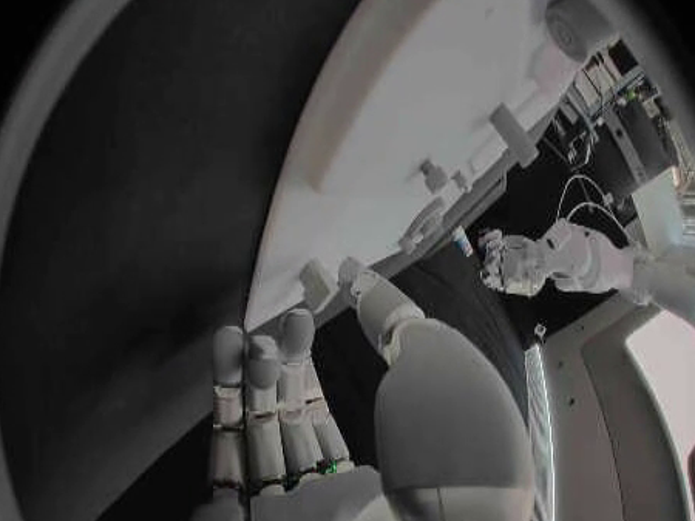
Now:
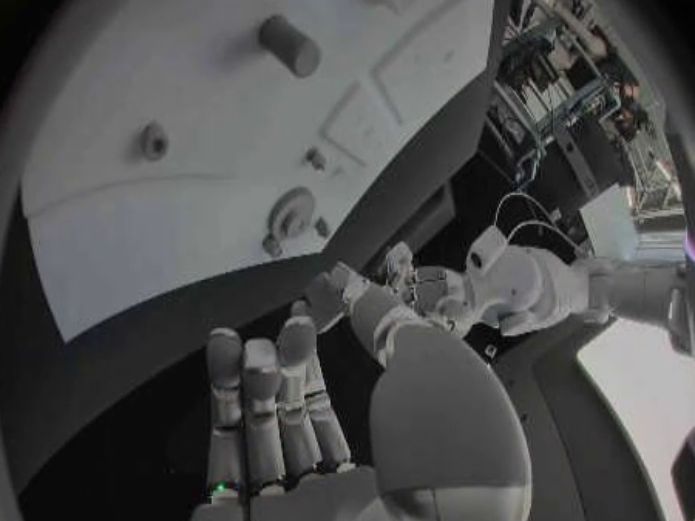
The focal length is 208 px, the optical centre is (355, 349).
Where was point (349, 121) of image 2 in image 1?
[486, 154]
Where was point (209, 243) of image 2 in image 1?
[378, 242]
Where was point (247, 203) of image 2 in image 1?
[412, 212]
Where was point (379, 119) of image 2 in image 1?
[498, 148]
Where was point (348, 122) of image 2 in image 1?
[485, 155]
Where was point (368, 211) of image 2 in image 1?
[457, 205]
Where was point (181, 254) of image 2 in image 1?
[361, 251]
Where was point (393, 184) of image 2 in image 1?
[480, 183]
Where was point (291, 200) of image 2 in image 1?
[435, 210]
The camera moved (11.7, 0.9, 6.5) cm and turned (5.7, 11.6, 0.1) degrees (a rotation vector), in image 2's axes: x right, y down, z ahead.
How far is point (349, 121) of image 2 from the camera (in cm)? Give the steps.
Match in image 1: (486, 154)
Lens distortion: too large to triangulate
Depth ≈ 14.9 cm
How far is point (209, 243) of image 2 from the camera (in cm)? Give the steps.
Match in image 1: (378, 242)
Lens distortion: too large to triangulate
Depth ≈ 15.6 cm
